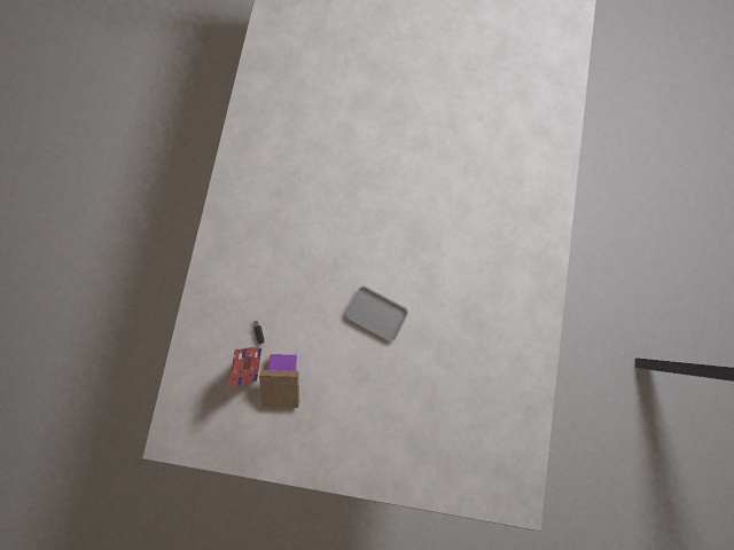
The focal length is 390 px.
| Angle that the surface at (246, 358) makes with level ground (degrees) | 79 |
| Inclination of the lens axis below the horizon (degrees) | 82 |
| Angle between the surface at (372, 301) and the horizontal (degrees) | 1 |
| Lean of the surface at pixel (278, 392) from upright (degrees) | 59 |
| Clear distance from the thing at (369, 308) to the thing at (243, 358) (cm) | 18.8 |
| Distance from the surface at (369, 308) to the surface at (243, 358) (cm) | 27.0 |
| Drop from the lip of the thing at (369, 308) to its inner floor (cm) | 0.8 |
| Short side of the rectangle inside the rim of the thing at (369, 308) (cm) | 7.0 |
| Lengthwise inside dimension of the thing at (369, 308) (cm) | 11.0 |
